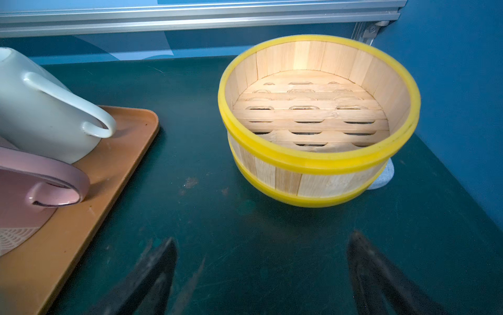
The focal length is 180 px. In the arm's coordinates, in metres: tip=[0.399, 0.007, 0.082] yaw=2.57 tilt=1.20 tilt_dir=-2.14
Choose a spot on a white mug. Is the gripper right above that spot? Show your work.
White mug: pixel (49, 121)
Where the gripper would land: (252, 273)
Offset right in the image ≈ -0.204 m
Offset up in the image ≈ 0.106 m
Image right, in the arm's axes = (cos(yaw), sin(yaw)) = (cos(2.57), sin(2.57)) = (-0.841, 0.541)
Image up, in the arm's axes = (-sin(yaw), cos(yaw)) = (-0.541, -0.841)
Move = offset right × image right + offset up × image up = -0.204 × (-0.841, 0.541) + 0.106 × (-0.541, -0.841) = (0.114, -0.200) m
Goal = tip + move = (0.399, 0.007) + (0.114, -0.200) = (0.513, -0.193) m
Distance to move = √(0.114² + (-0.200)²) = 0.230 m
Lined up (within 0.02 m)? 0.230 ≥ 0.02, so no
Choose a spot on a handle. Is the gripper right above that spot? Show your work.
Handle: pixel (55, 89)
Where the gripper would land: (252, 273)
Offset right in the image ≈ -0.183 m
Offset up in the image ≈ 0.116 m
Image right, in the arm's axes = (cos(yaw), sin(yaw)) = (cos(2.57), sin(2.57)) = (-0.841, 0.541)
Image up, in the arm's axes = (-sin(yaw), cos(yaw)) = (-0.541, -0.841)
Move = offset right × image right + offset up × image up = -0.183 × (-0.841, 0.541) + 0.116 × (-0.541, -0.841) = (0.091, -0.197) m
Goal = tip + move = (0.399, 0.007) + (0.091, -0.197) = (0.490, -0.190) m
Distance to move = √(0.091² + (-0.197)²) = 0.217 m
Lined up (within 0.02 m)? 0.217 ≥ 0.02, so no
